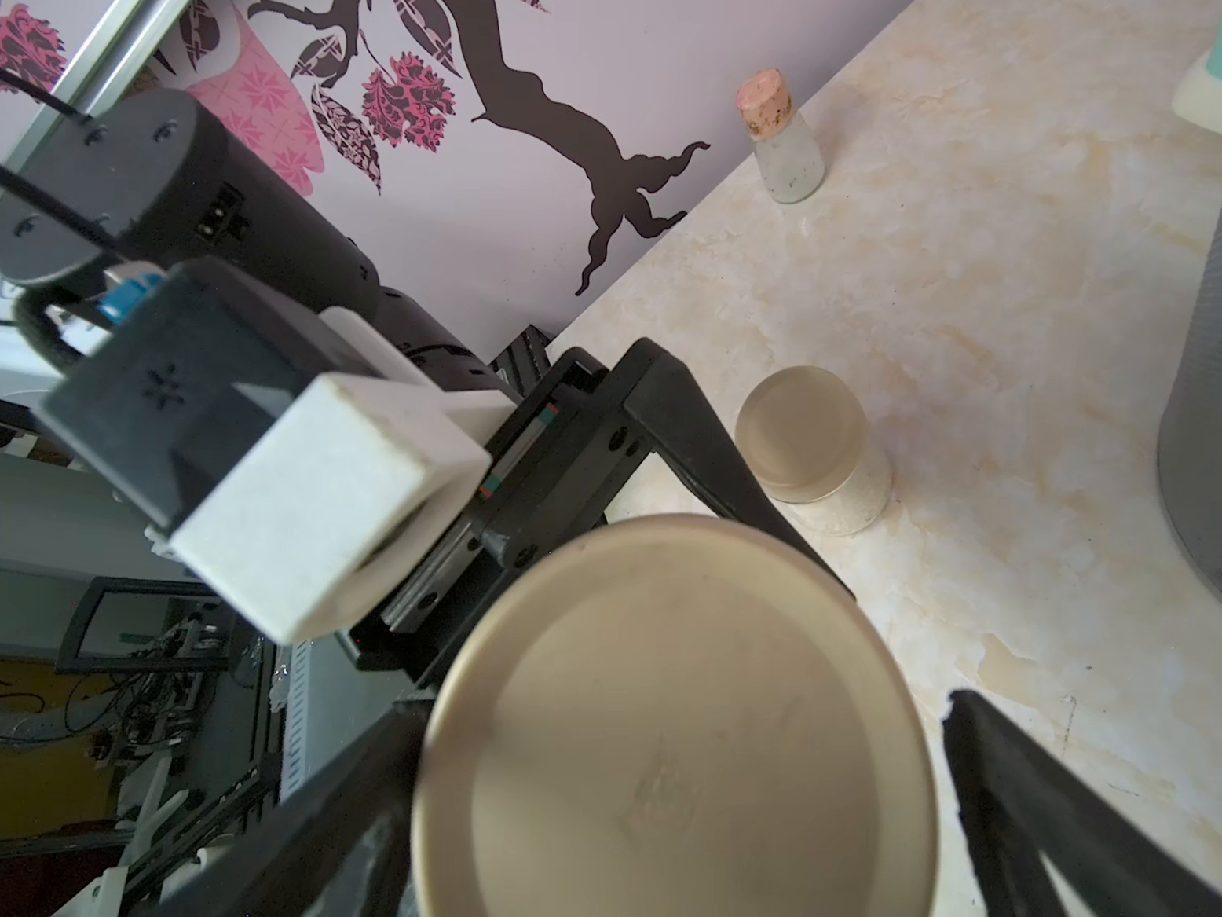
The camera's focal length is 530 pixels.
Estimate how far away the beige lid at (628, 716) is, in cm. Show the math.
Actual span ≈ 7.9 cm
Edges: (433, 716), (916, 716)
Span in pixels = 916 − 433 = 483 px
Depth = focal length × actual span / span in pixels = 530 × 7.9 / 483 = 8.7 cm
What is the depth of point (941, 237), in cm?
46.6
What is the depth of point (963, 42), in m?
0.54
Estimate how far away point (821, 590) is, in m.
0.09
